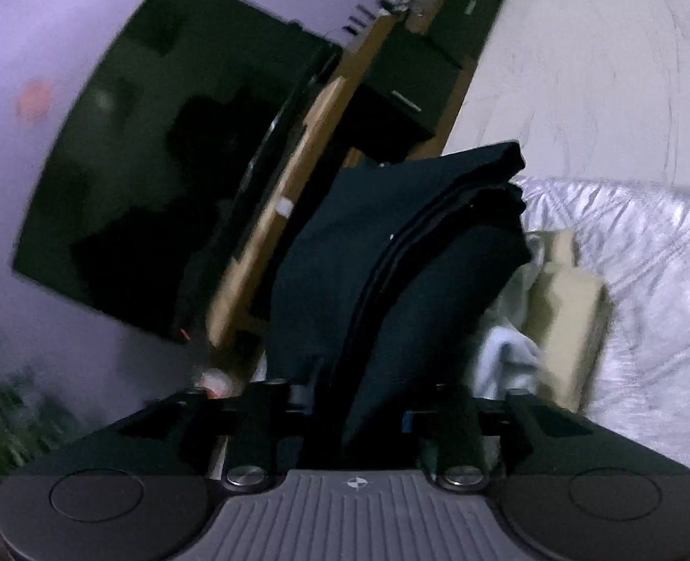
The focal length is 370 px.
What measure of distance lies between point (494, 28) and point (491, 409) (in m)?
1.496

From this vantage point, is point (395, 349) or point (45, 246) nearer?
point (395, 349)

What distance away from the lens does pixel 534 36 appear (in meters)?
0.879

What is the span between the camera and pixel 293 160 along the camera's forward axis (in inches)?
35.33

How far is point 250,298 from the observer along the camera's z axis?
0.877 m

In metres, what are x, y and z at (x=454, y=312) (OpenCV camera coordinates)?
(0.030, 0.009, 0.097)

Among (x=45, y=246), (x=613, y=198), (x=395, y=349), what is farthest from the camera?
(x=45, y=246)

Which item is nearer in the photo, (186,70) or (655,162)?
(655,162)

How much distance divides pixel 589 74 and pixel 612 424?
0.943 m

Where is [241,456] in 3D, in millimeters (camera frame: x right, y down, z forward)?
(-20, 34, 63)

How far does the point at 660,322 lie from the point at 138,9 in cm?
122.8

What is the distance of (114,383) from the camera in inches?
42.21

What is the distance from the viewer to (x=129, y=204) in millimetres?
838

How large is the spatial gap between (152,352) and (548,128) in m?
1.351

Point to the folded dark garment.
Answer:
(397, 266)

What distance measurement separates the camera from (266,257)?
88.4 centimetres

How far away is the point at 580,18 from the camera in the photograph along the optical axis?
2.381 feet

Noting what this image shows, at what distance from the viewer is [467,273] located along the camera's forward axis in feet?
0.328
